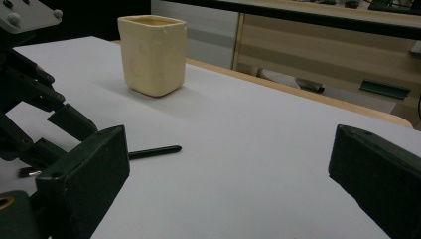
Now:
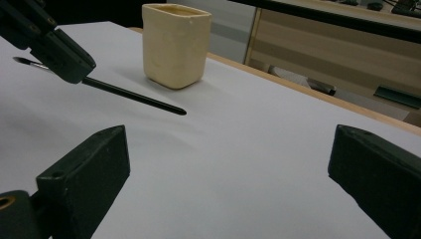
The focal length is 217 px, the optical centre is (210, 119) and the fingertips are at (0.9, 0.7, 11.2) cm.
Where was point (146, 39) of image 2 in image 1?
[124, 50]
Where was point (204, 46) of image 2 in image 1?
[181, 53]
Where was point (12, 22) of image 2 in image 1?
out of view
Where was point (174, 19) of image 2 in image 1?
[148, 29]
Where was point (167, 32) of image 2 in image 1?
[143, 42]
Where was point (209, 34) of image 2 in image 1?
[187, 41]
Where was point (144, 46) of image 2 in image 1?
[123, 57]
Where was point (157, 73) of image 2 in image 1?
[138, 82]
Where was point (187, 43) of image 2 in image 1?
[163, 52]
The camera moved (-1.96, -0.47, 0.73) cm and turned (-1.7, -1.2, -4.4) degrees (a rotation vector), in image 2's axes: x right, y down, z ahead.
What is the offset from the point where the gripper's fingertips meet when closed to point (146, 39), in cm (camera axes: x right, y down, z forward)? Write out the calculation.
Match in image 1: (124, 50)
Lens distortion: small
With the camera's turn undone = (124, 50) rotated by (1.7, 1.2, 4.4) degrees = (134, 37)
Parallax in x = 134 - 146 = -12 px
Pixels from centre = 134 - 210 = -76 px
Depth = (focal length × move right - pixels from centre × move ahead) / parallax = (217 × (-1.96) - (-76) × 0.73) / (-12) = (-425.32 - (-55.48)) / (-12) = -369.84 / (-12) = 30.8 cm
Right of the camera = (x - centre x) × depth / focal length = (146 - 210) × 30.8 / 217 = -9.1 cm
Down from the camera = (y - centre y) × depth / focal length = (39 - 119) × 30.8 / 217 = -11.4 cm
From the fingertips = (right, down, depth) - fingertips = (-9.1, -11.4, 30.8) - (0.9, 0.7, 11.2) = (-10.0, -12.1, 19.6) cm
Is that point where the fingertips would close? no
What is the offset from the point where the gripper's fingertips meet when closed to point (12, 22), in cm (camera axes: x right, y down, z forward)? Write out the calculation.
Match in image 1: out of view, so can't triangulate
Estimated depth ≈ 15.2 cm
Right of the camera = (x - centre x) × depth / focal length = (12 - 210) × 15.2 / 217 = -13.9 cm
Down from the camera = (y - centre y) × depth / focal length = (22 - 119) × 15.2 / 217 = -6.8 cm
From the fingertips = (right, down, depth) - fingertips = (-13.9, -6.8, 15.2) - (0.9, 0.7, 11.2) = (-14.8, -7.5, 4.0) cm
Is that point where the fingertips would close? no
